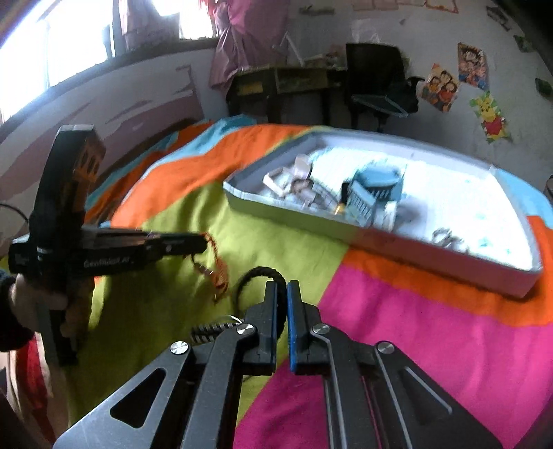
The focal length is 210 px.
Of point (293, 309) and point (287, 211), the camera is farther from point (287, 211).
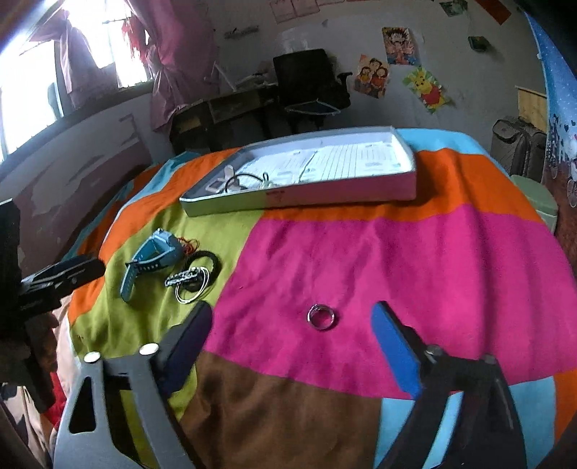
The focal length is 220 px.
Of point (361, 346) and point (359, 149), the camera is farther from point (359, 149).
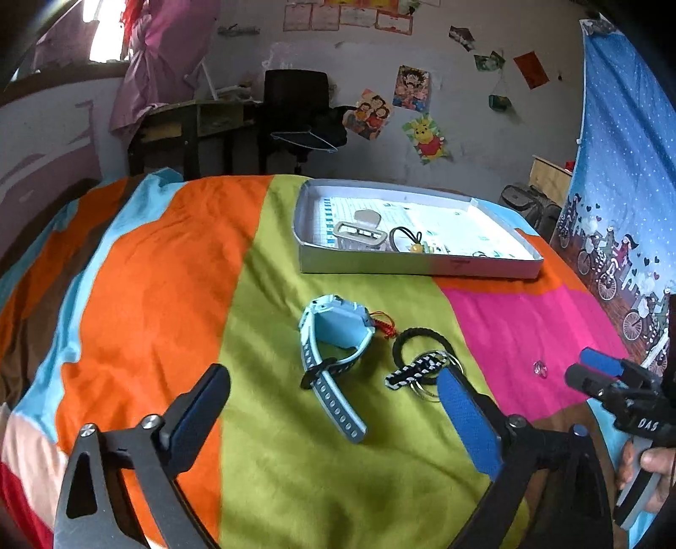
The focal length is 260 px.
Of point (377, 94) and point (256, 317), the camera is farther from point (377, 94).
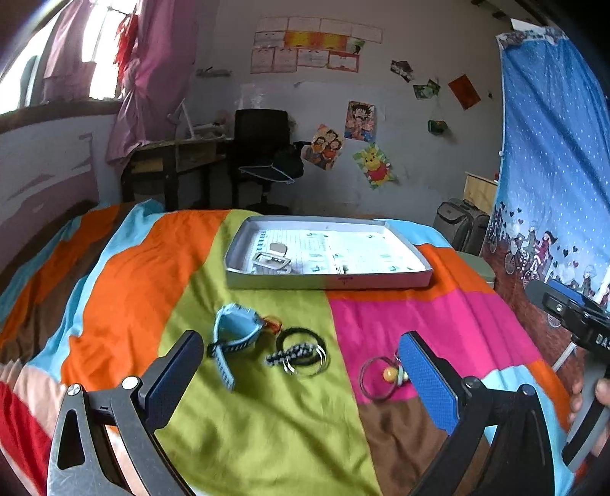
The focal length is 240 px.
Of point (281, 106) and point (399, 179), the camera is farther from point (399, 179).
